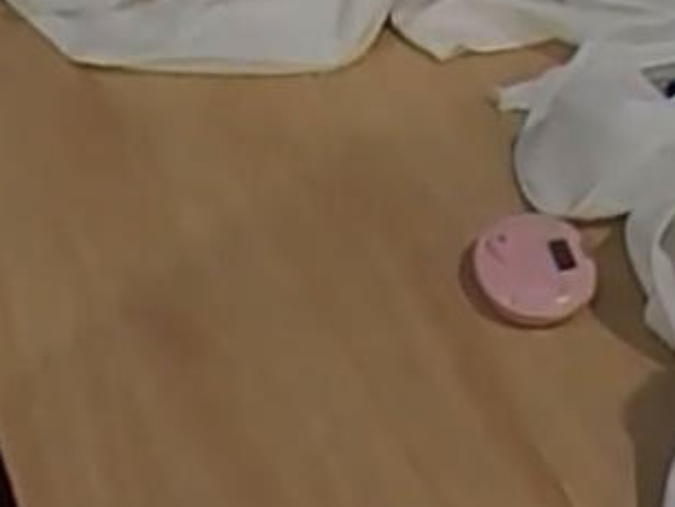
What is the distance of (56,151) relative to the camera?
68.5 cm

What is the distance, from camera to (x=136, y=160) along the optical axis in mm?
677

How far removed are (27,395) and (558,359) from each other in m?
0.212

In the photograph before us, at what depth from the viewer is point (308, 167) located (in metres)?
0.670

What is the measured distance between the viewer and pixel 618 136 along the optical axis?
0.580 meters

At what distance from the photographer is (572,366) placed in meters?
0.542

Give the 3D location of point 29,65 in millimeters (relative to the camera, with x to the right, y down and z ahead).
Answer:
(-160, -99, 743)

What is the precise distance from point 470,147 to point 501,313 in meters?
0.124

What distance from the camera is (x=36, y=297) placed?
1.947 ft

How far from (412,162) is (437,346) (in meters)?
0.126

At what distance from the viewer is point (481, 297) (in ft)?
1.851

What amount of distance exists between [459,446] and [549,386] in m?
0.047

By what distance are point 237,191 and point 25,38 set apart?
17.5 cm

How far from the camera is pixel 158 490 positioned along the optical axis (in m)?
0.520

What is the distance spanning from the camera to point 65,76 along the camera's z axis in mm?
732

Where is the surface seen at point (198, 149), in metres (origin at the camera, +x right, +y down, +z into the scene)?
(-0.067, -0.051, 0.680)

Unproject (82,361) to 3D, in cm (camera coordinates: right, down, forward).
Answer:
(-10.1, 4.4, 56.3)
